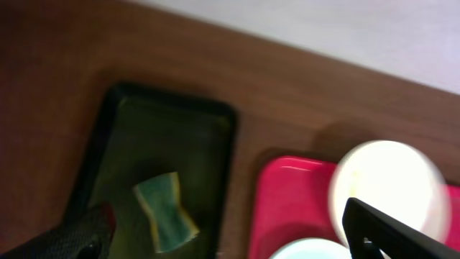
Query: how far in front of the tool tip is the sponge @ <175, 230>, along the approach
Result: Roughly 14.1 centimeters
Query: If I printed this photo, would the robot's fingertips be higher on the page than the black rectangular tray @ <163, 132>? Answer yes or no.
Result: No
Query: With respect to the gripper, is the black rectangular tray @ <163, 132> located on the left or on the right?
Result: Left
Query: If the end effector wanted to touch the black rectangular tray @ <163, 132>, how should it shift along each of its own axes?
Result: 10.1 centimeters to the left, 8.7 centimeters down, 24.4 centimeters forward
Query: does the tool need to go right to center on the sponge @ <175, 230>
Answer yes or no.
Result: No
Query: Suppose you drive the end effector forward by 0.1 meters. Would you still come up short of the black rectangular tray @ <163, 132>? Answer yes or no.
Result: Yes
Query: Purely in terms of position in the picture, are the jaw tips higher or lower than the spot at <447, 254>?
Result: Higher
